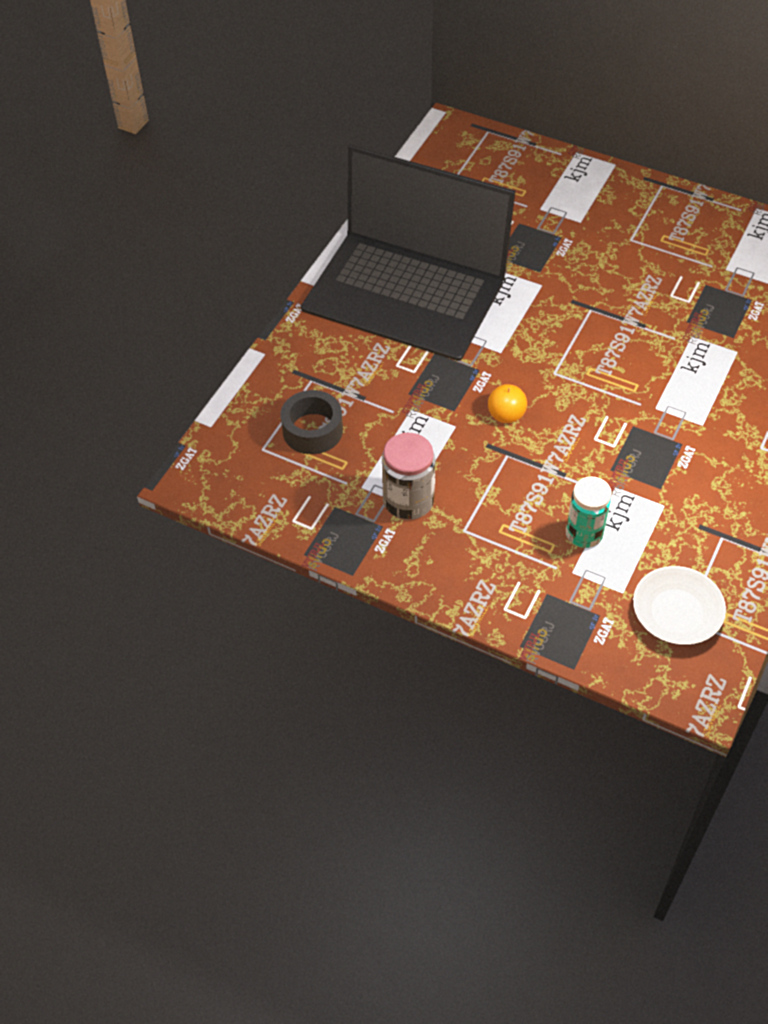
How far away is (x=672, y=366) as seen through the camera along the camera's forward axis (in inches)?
95.61

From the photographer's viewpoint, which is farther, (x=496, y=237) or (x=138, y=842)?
(x=138, y=842)

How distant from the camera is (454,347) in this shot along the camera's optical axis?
8.029 ft

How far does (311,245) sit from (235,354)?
1.456 feet

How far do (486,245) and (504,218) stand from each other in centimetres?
7.7

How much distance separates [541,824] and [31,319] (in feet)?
6.228

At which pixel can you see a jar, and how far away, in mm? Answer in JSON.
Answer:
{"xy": [588, 512], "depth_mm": 2115}

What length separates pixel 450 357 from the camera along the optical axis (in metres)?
2.441

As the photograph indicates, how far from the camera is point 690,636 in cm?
208.6

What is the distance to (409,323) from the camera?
2.484 meters

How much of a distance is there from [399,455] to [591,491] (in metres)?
0.313

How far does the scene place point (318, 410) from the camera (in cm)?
236.4

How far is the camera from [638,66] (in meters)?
2.575

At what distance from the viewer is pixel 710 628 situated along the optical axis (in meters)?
2.087

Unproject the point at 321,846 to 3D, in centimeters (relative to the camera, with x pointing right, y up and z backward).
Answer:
(-12.6, -67.4, -267.1)

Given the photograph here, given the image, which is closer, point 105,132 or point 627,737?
point 627,737

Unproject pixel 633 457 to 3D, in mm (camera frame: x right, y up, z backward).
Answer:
(434, 95, -2308)

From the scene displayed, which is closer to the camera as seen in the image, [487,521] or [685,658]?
[685,658]
